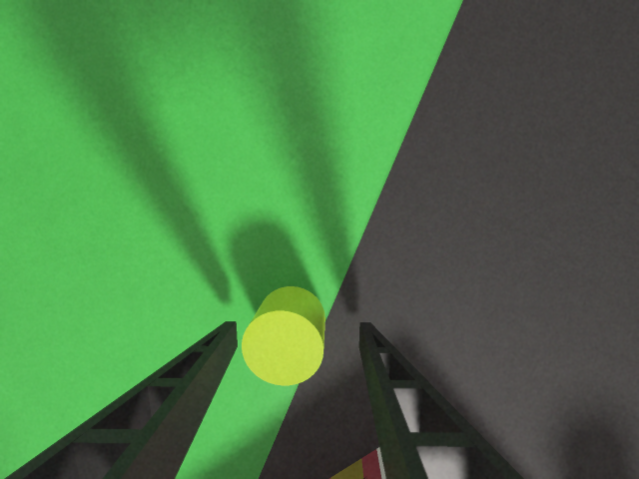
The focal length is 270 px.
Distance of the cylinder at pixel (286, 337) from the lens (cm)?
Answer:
10.2 cm
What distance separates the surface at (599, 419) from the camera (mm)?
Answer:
130 mm
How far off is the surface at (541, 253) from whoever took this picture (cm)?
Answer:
11.6 cm
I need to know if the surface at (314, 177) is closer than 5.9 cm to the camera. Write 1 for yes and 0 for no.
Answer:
0
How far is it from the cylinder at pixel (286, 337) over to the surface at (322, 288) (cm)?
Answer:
3.0 cm
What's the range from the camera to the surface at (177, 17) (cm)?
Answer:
10.6 cm
